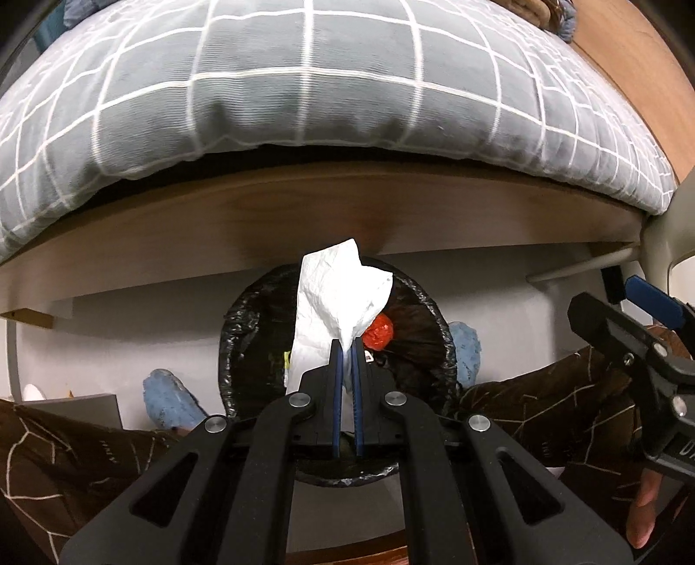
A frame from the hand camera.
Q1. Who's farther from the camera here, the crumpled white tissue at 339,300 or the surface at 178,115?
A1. crumpled white tissue at 339,300

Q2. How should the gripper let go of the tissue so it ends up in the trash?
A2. Keep it over the bin's opening, lower it a little and open the jaws so it drops inside.

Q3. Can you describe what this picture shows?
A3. A gripper holds a crumpled white tissue over a bin with a black liner, in front of a bed with grey checked bedding.

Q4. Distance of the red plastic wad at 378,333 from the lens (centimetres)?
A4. 40.0

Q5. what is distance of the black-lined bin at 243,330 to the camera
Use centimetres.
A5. 28.7

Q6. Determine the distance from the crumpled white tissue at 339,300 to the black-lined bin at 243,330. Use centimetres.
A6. 20.1

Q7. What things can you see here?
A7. Gripper, white tissue, lined bin, red crumpled item, bed, blue footwear, patterned brown fabric.

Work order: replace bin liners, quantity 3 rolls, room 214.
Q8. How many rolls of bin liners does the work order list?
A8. The work order lists 3 rolls.

